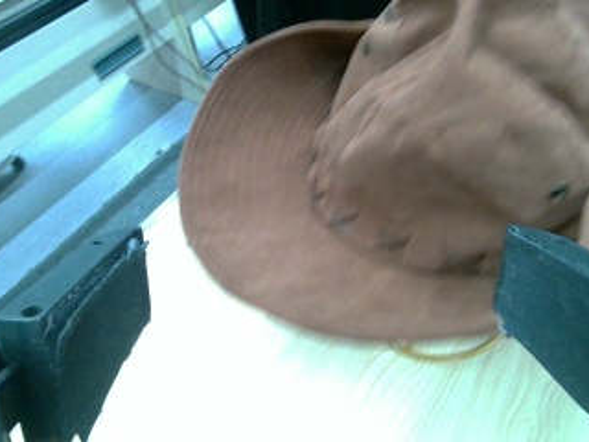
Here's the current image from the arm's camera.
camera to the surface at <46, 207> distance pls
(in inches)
About 58.1 inches
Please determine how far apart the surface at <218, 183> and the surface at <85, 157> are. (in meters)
About 1.598 meters
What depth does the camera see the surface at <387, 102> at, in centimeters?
About 20.0 centimeters
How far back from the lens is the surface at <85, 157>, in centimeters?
About 162.3 centimeters
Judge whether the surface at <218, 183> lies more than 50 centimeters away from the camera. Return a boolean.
False
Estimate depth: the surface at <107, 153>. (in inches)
About 63.6 inches
